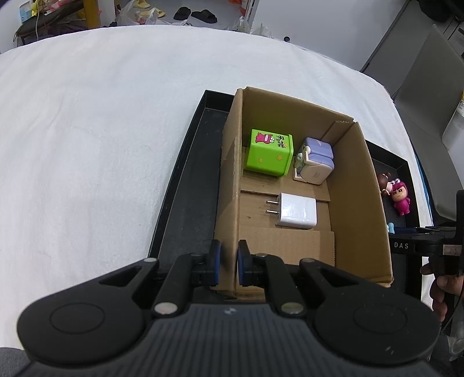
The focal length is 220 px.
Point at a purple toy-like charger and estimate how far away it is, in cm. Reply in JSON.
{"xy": [315, 162], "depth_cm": 24.9}
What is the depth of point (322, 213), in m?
0.267
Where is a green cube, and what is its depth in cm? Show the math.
Location: (269, 152)
Edge pixels: (248, 149), (292, 157)
Size in pixels = √((292 - 248)² + (157 - 149)²) = 45 px
Physical size ≈ 5.1 cm
Depth = focal length × physical size / size in pixels = 220 × 5.1 / 45 = 24.9 cm
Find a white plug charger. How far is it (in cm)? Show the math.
Location: (295, 210)
Edge pixels: (289, 227), (294, 194)
Size in pixels = √((294 - 289)² + (227 - 194)²) = 33 px
Physical size ≈ 3.9 cm
Depth = focal length × physical size / size in pixels = 220 × 3.9 / 33 = 26.0 cm
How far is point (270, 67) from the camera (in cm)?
40.4
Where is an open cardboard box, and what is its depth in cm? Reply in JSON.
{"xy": [362, 180], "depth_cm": 21.2}
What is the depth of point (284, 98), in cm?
21.8
